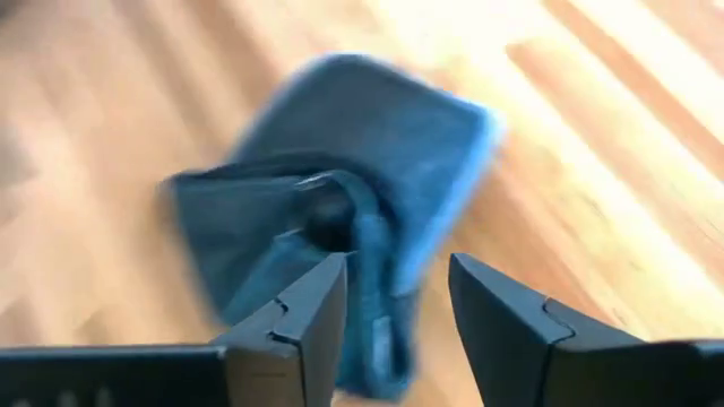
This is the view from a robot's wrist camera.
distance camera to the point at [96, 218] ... 31 cm.
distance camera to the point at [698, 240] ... 22 cm.
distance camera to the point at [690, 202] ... 22 cm.
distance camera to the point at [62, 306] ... 31 cm.
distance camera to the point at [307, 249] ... 23 cm.
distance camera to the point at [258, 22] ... 30 cm.
